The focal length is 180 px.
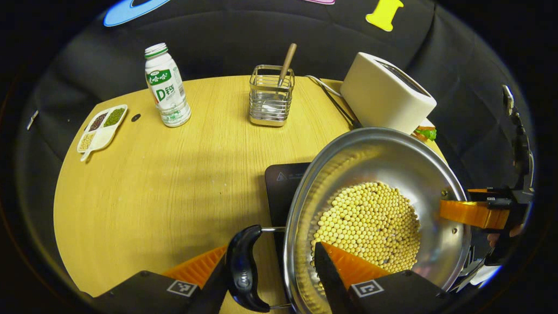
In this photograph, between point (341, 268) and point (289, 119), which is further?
point (289, 119)

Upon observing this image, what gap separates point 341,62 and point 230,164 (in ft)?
1.80

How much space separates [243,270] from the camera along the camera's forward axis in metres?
0.09

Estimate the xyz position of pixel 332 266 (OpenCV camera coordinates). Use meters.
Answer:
(0.037, 0.082, 0.091)

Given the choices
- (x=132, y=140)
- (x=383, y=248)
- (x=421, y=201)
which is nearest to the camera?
(x=383, y=248)

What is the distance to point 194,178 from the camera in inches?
9.61

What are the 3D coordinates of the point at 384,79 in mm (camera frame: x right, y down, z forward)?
(207, -176, 263)

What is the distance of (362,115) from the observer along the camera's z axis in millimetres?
353

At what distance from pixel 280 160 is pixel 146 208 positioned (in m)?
0.24

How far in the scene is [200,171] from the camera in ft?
0.83

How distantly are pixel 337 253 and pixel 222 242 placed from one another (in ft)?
0.50

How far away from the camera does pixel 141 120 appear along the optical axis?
1.009 ft

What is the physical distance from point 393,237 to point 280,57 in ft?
1.91

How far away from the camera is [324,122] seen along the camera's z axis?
1.174 feet

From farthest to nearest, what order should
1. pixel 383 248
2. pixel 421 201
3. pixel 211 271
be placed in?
pixel 421 201 → pixel 383 248 → pixel 211 271

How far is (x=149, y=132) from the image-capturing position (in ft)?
0.95

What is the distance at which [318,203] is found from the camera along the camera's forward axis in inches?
6.67

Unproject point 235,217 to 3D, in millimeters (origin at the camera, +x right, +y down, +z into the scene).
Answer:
(-59, 92, 216)

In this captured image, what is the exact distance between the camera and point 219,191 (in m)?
0.24

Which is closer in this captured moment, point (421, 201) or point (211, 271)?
point (211, 271)

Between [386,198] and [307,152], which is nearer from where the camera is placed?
[386,198]

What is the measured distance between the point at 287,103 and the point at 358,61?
0.25 metres

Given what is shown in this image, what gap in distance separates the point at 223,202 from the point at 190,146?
0.14 meters
